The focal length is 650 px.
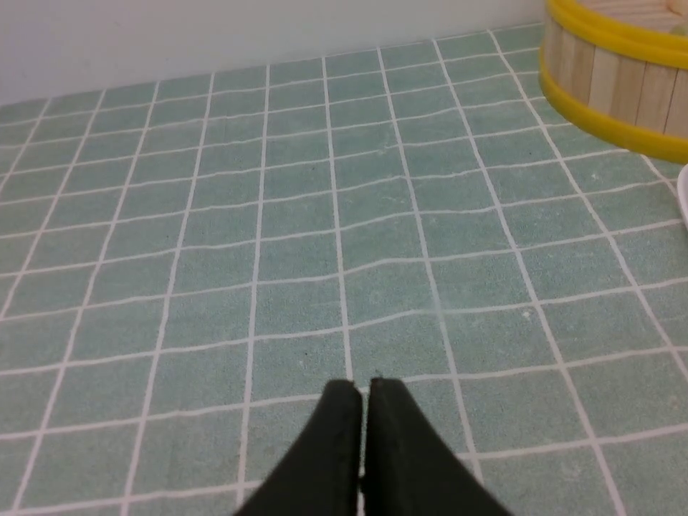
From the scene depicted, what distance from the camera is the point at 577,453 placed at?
253 mm

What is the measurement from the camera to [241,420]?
286 mm

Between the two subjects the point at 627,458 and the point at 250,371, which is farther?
the point at 250,371

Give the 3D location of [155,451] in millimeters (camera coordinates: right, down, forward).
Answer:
(-81, 83, 279)

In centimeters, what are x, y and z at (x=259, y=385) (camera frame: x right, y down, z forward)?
(-3.9, 5.9, 29.9)

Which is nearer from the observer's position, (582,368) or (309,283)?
(582,368)

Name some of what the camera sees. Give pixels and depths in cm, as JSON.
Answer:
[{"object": "basket", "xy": [662, 85], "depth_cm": 36.6}]

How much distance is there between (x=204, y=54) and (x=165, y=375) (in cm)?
33.8

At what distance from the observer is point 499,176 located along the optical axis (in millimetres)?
399

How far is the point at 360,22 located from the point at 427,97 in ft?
0.367

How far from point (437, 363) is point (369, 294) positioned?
2.26 inches

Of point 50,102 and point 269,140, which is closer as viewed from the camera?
point 269,140

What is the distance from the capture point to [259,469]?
0.266 meters

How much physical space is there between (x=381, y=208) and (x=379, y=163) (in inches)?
1.95

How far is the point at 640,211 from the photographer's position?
35.5cm

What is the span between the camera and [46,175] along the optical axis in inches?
18.54

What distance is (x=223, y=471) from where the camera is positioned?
26.8 centimetres

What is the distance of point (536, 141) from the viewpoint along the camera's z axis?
0.422 m
